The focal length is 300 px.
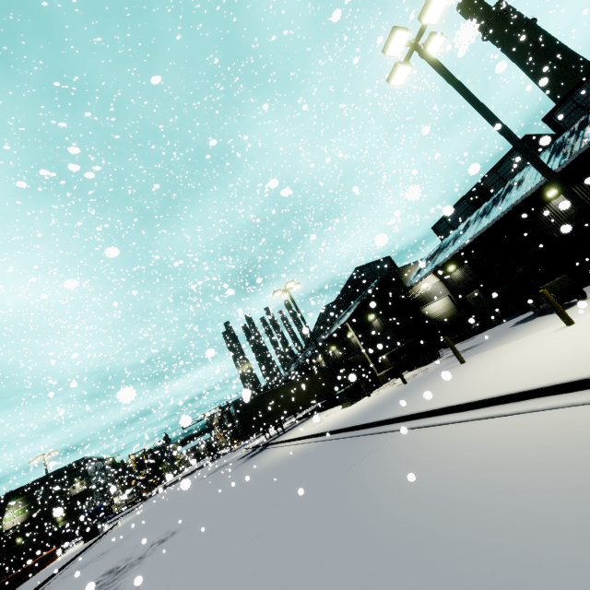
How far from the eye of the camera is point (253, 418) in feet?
82.7

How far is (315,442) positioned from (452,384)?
7.82 meters

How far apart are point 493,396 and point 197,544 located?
29.1 feet

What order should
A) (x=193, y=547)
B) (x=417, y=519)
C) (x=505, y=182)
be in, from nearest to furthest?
(x=417, y=519) < (x=193, y=547) < (x=505, y=182)

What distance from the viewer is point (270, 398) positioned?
27156 mm

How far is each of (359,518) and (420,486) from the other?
43.9 inches

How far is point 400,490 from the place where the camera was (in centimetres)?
495

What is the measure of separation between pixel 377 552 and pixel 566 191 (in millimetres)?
9224

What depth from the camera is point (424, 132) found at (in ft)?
17.1

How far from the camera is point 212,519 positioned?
10477 millimetres

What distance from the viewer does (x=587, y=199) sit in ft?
60.4

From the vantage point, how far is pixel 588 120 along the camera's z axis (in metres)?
16.0

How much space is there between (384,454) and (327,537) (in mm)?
2909

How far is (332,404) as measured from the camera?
35.7m

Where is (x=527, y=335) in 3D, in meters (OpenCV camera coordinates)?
(8.84, 1.52, 11.20)

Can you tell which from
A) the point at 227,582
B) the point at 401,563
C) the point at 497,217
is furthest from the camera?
the point at 497,217

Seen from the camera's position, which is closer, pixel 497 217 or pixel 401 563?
pixel 401 563

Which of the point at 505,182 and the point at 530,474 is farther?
the point at 505,182

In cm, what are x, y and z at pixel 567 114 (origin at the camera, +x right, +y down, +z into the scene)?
(1871, -1238, 2027)

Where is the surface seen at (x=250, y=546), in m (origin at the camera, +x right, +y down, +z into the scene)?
(-0.94, 5.27, 6.18)

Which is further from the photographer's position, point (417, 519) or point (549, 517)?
point (417, 519)

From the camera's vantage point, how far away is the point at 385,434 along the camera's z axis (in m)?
8.91

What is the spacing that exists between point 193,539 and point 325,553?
7.22 meters
